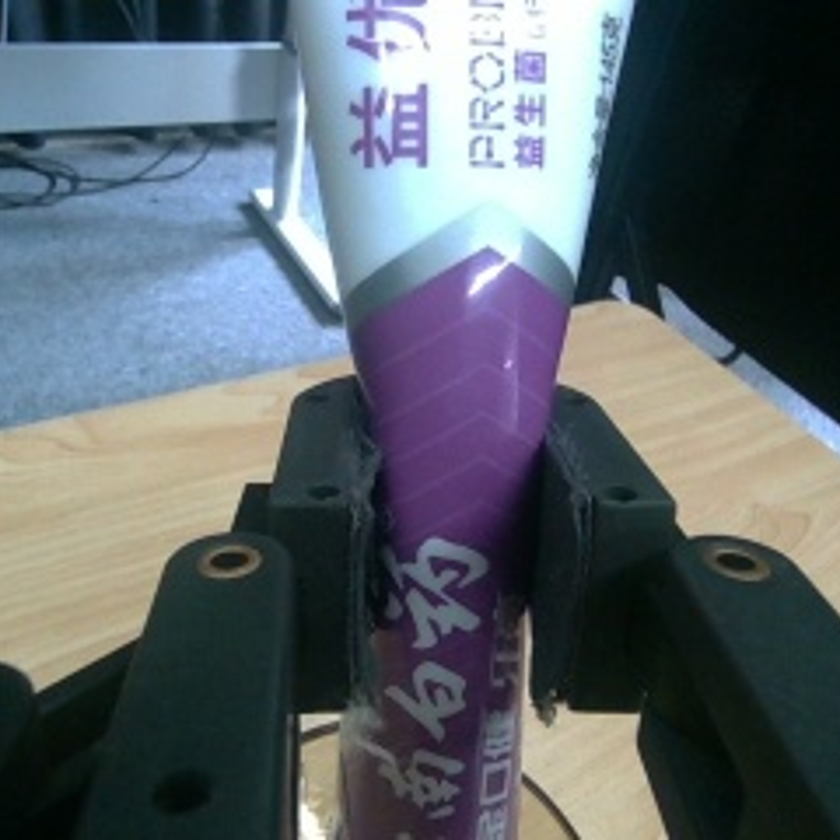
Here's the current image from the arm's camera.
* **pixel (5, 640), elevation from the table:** 0.0cm
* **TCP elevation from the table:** 17.1cm
